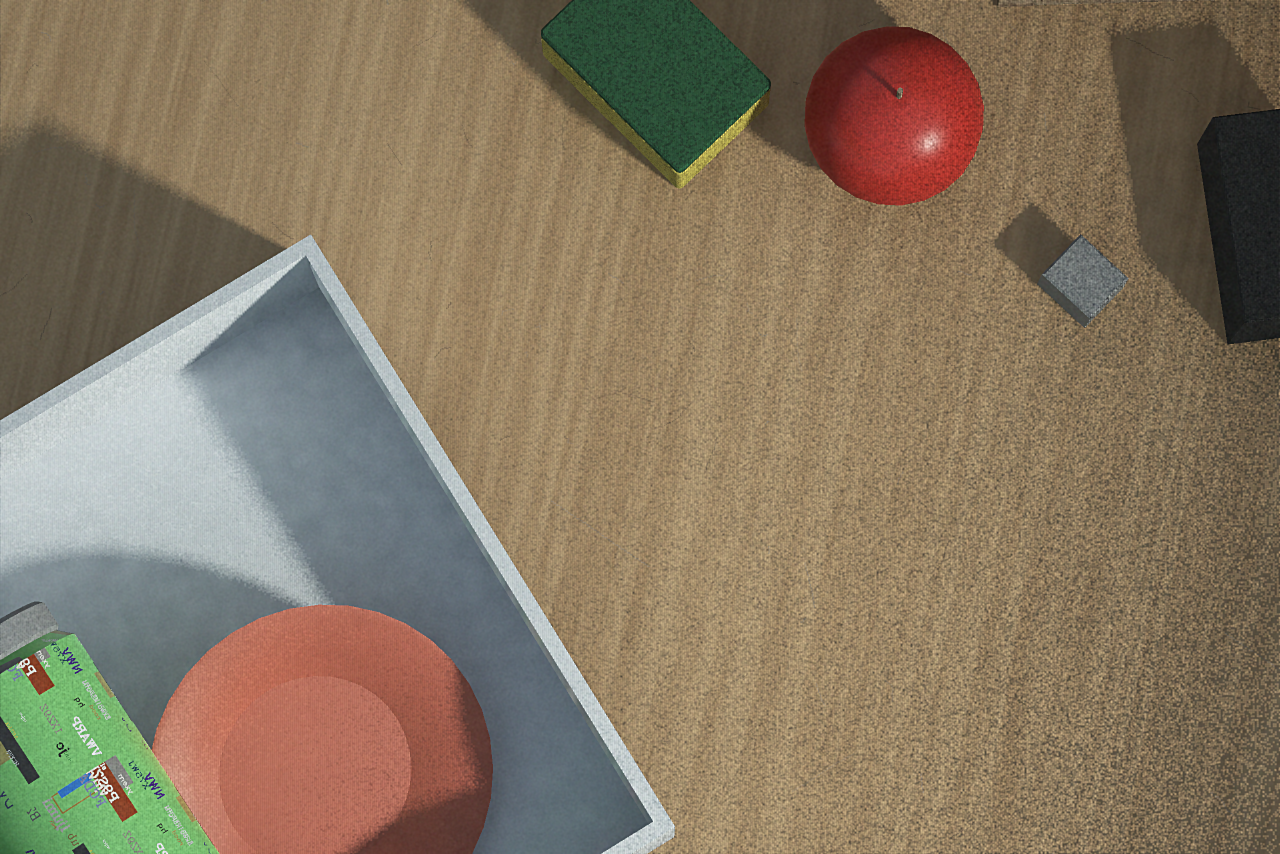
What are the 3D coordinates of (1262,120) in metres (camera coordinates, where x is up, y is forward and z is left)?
(0.135, 1.771, -0.274)

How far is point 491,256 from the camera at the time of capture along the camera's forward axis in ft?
5.962

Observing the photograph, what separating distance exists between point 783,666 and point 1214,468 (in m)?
0.213

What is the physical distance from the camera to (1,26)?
72.24 inches

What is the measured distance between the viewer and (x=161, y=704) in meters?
1.783

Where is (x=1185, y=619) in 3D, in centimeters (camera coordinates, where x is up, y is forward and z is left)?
(-8.6, 179.0, -24.2)

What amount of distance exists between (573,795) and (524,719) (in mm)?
40

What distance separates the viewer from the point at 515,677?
1.784m

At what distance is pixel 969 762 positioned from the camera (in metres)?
1.780

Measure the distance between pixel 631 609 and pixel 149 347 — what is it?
0.801 ft

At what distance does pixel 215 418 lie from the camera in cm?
180.3

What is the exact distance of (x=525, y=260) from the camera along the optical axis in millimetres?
1817

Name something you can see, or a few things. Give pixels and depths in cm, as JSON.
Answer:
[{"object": "plate", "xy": [329, 739], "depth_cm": 175.4}]

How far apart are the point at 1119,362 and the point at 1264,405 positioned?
6.8cm

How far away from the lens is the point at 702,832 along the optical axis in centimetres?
177.6
